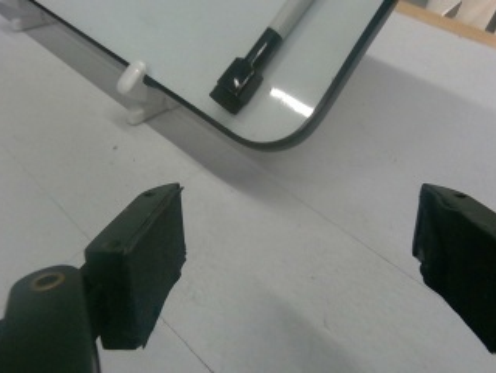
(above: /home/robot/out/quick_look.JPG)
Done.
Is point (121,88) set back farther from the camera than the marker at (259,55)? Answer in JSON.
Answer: {"result": true}
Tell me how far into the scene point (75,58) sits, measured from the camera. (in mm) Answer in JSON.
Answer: {"result_mm": 277}
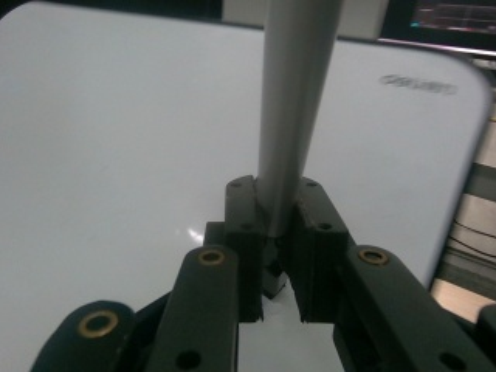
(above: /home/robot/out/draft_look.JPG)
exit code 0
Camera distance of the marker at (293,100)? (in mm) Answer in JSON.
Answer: {"result_mm": 63}
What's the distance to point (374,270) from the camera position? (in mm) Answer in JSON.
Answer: {"result_mm": 68}
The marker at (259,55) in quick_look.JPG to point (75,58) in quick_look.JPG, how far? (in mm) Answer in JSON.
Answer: {"result_mm": 183}
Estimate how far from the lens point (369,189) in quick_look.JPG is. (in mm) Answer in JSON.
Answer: {"result_mm": 200}
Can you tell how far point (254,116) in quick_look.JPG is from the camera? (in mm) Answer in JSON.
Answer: {"result_mm": 176}
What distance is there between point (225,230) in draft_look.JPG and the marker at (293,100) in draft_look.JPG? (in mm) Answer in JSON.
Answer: {"result_mm": 34}
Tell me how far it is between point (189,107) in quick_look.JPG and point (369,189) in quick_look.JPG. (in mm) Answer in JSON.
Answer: {"result_mm": 116}
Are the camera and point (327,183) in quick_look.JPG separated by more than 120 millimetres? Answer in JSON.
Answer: {"result": true}
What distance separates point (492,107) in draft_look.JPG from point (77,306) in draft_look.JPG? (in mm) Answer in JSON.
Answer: {"result_mm": 198}
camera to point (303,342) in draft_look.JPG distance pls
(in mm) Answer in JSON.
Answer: {"result_mm": 122}
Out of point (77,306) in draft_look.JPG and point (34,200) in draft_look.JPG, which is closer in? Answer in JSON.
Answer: {"result": "point (77,306) in draft_look.JPG"}
